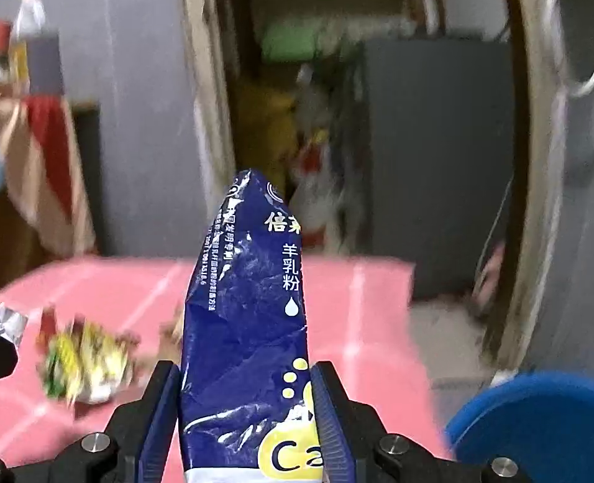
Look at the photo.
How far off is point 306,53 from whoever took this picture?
1.663 meters

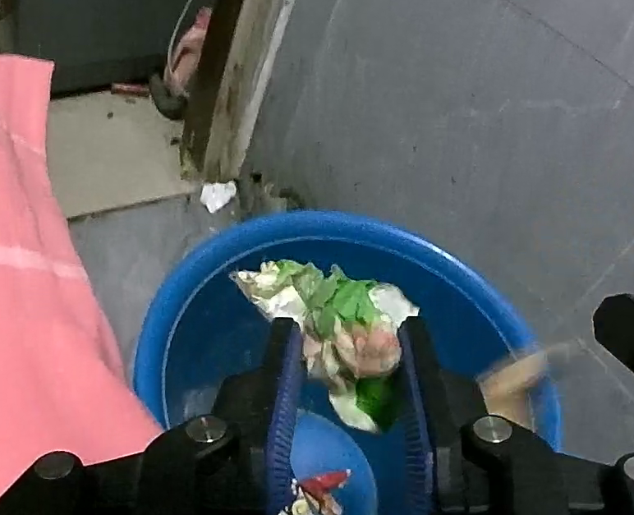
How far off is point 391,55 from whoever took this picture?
0.731 meters

